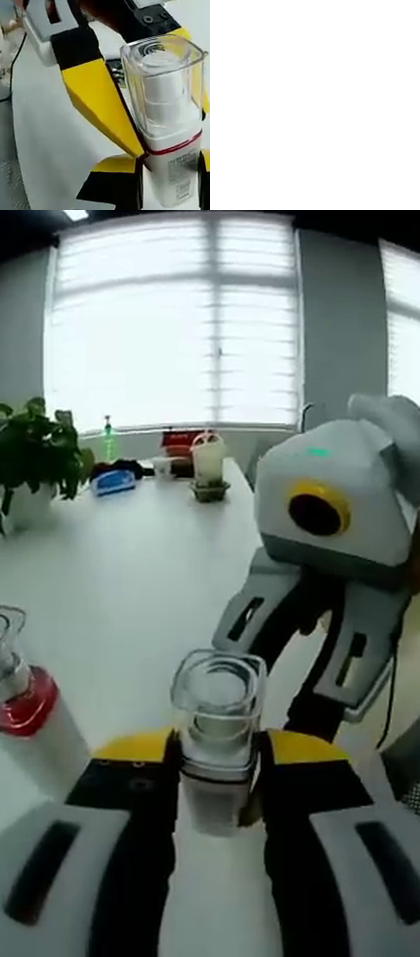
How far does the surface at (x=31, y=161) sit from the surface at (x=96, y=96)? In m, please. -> 0.221
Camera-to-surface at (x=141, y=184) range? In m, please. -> 0.096
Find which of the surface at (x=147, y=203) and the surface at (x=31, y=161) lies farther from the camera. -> surface at (x=31, y=161)
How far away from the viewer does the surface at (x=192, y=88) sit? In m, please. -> 0.072
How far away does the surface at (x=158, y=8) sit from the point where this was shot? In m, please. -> 0.106
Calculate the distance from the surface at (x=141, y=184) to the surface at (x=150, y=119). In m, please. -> 0.038
